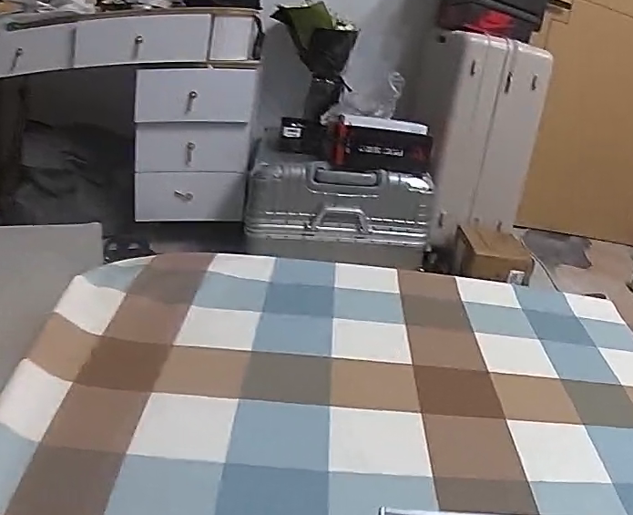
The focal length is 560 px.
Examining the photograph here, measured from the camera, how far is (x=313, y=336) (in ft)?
1.518

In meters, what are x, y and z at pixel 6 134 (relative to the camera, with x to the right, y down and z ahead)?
(-1.092, -0.493, 1.736)

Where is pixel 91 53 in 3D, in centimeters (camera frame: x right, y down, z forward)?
(-64.6, -60.4, 143.3)

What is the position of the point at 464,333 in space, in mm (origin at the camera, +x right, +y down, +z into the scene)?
(133, 67, 490)

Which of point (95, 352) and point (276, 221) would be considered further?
point (276, 221)

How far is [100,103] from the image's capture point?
1.894 meters

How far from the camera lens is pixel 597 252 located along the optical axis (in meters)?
2.130

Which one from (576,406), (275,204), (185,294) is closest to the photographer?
(576,406)

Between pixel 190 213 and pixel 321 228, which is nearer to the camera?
pixel 321 228

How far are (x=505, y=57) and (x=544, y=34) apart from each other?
63.6 centimetres

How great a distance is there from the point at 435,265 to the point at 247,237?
1.940 ft

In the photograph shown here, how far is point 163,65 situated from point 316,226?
654 mm

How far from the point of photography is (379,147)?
1.398 metres

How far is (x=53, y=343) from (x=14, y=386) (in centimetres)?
5.9

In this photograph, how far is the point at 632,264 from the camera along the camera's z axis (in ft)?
6.752

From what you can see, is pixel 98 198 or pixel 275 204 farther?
pixel 98 198

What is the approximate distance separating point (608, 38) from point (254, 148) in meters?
1.453

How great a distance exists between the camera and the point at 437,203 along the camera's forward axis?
1649 millimetres

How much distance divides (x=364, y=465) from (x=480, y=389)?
0.132 metres

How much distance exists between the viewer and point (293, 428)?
1.152 feet

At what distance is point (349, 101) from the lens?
1.704m

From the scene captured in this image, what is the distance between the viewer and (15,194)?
1663 millimetres

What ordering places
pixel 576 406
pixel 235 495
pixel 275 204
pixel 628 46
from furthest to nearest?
1. pixel 628 46
2. pixel 275 204
3. pixel 576 406
4. pixel 235 495
